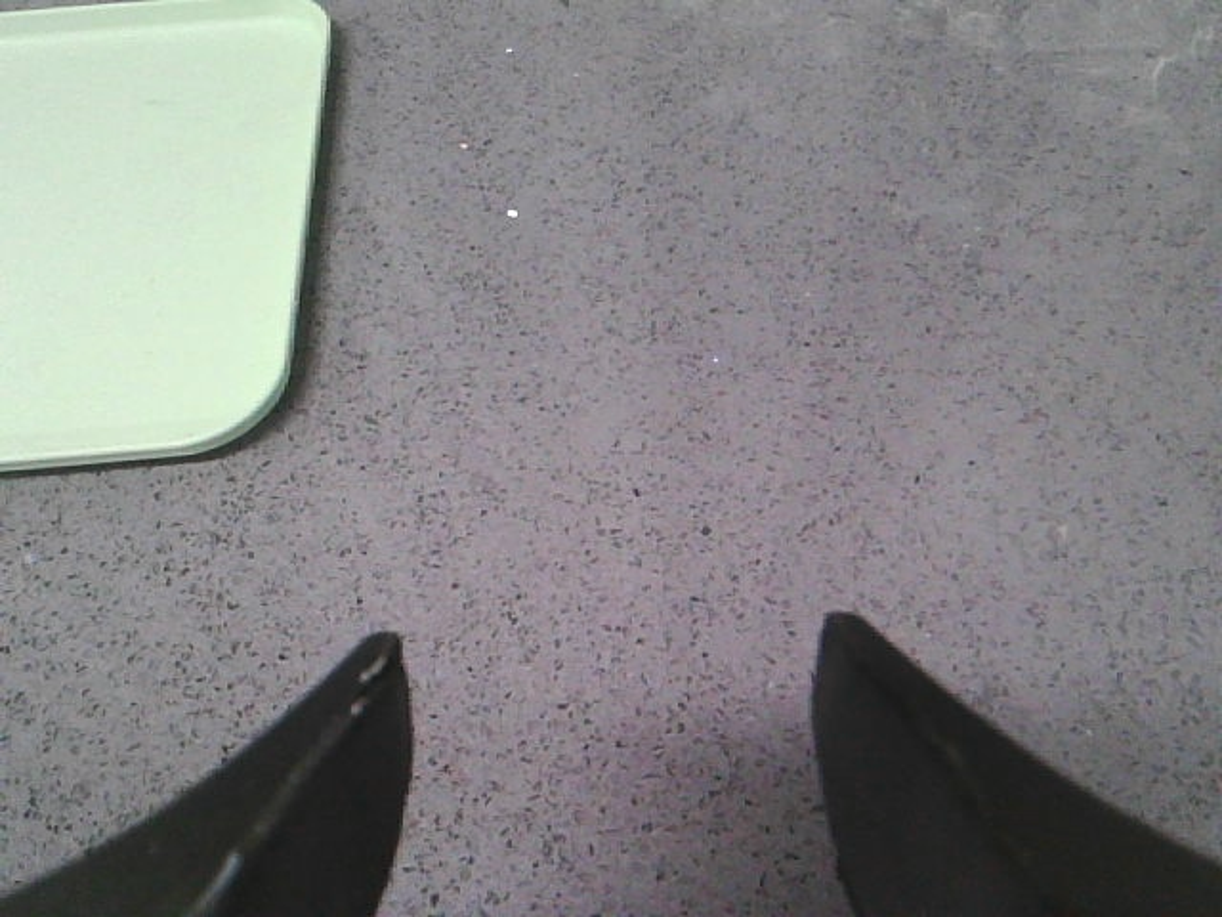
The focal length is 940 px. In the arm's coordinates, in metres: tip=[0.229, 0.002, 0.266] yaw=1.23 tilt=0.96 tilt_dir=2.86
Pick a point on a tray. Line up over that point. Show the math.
Tray: pixel (159, 119)
Spot straight below the gripper: (686, 900)
Offset right in the picture: about -0.217 m
Offset up in the picture: about 0.322 m
Picture right, in the arm's axes = (cos(yaw), sin(yaw)) = (cos(1.23), sin(1.23)) = (0.334, 0.942)
Picture up, in the arm's axes = (-sin(yaw), cos(yaw)) = (-0.942, 0.334)
Move = offset right * picture right + offset up * picture up = -0.217 * (0.334, 0.942) + 0.322 * (-0.942, 0.334) = (-0.376, -0.097) m
Target = tip + move = (0.229, 0.002) + (-0.376, -0.097) = (-0.147, -0.095) m
Length of the move = sqrt((-0.376)^2 + (-0.097)^2) = 0.388 m
Lined up before moving (within 0.02 m)? 0.388 >= 0.02, so no
